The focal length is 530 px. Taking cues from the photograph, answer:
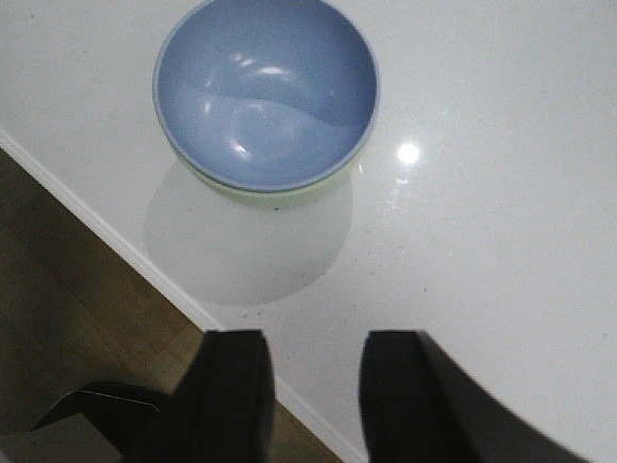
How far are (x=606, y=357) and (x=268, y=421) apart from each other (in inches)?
11.52

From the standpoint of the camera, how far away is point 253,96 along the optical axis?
1.236 feet

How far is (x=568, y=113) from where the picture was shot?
39.4 centimetres

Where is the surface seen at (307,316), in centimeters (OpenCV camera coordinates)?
(-0.1, 5.3, 33.3)

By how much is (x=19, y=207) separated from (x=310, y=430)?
1.100 meters

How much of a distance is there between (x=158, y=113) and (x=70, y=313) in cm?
90.5

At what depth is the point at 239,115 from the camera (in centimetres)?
37.5

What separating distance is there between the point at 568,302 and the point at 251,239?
0.206 metres

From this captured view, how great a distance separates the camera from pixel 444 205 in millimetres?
364

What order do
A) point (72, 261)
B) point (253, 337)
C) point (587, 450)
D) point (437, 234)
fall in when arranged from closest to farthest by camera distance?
1. point (253, 337)
2. point (587, 450)
3. point (437, 234)
4. point (72, 261)

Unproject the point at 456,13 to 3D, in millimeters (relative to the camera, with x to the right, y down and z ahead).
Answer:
(121, -178, 435)

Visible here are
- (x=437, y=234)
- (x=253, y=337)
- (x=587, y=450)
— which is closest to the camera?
(x=253, y=337)

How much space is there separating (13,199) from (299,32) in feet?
3.502

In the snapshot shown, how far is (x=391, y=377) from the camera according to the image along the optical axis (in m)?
0.097

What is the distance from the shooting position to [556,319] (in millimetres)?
332

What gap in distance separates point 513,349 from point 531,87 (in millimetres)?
202

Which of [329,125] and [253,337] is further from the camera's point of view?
[329,125]

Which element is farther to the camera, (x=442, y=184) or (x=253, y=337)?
(x=442, y=184)

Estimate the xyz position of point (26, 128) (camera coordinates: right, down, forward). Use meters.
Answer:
(-0.207, -0.076, 0.389)

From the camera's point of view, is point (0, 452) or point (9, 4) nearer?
point (9, 4)

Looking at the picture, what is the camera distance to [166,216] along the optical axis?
14.23 inches

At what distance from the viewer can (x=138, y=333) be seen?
41.90 inches

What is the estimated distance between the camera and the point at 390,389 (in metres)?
0.094
